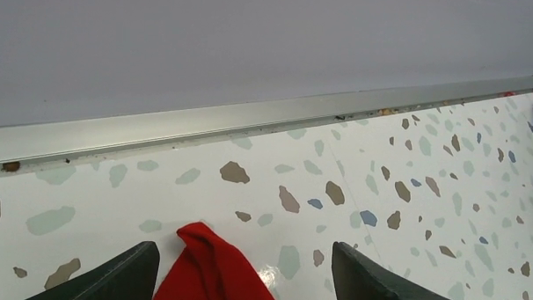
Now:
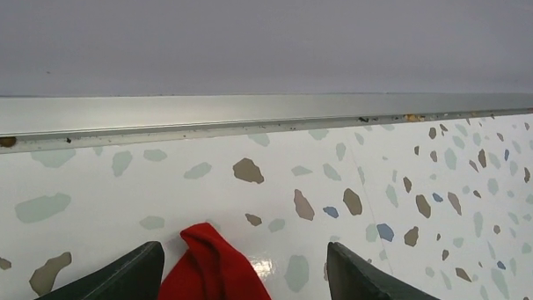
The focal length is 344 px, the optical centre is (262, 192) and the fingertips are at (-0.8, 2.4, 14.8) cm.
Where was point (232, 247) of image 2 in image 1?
[226, 242]
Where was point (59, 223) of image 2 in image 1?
[66, 233]
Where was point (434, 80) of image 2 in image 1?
[403, 75]
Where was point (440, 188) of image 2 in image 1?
[417, 174]
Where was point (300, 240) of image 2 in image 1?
[288, 232]
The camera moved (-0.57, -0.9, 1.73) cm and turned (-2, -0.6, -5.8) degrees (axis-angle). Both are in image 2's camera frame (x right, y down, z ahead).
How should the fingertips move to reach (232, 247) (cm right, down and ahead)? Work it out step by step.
Same point in image 1: (226, 242)
Lens distortion: small
Without the rotation = (226, 242) rotated by (2, 0.6, 5.8) degrees = (226, 226)
Parallax in y = 226 - 247 = -21 px
Pixels from centre = 226 - 192 = 34 px
Depth = (focal length · move down - pixels from centre · move ahead) / parallax = (344 · (-0.9) - 34 · 1.73) / (-21) = (-309.6 - 58.82) / (-21) = -368.42 / (-21) = 17.5 cm
Right of the camera = (x - centre x) · depth / focal length = (232 - 262) · 17.5 / 344 = -1.5 cm
Down from the camera = (y - centre y) · depth / focal length = (247 - 192) · 17.5 / 344 = 2.8 cm
Offset = (right, down, depth) - fingertips = (-1.5, 2.8, 17.5) - (-0.8, 2.4, 14.8) = (-0.7, 0.4, 2.7) cm
Between the fingers? no
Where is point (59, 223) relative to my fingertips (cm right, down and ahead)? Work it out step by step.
Same point in image 1: (66, 233)
Lens distortion: small
Without the rotation = (66, 233) rotated by (2, 0.6, 5.8) degrees = (69, 201)
Parallax in y = 201 - 223 = -22 px
Pixels from centre = 201 - 192 = 9 px
Depth = (focal length · move down - pixels from centre · move ahead) / parallax = (344 · (-0.9) - 9 · 1.73) / (-22) = (-309.6 - 15.57) / (-22) = -325.17 / (-22) = 14.8 cm
Right of the camera = (x - centre x) · depth / focal length = (59 - 262) · 14.8 / 344 = -8.7 cm
Down from the camera = (y - centre y) · depth / focal length = (223 - 192) · 14.8 / 344 = 1.3 cm
Offset = (right, down, depth) - fingertips = (-8.7, 1.3, 14.8) - (-0.8, 2.4, 14.8) = (-7.9, -1.1, 0.0) cm
Between the fingers? no
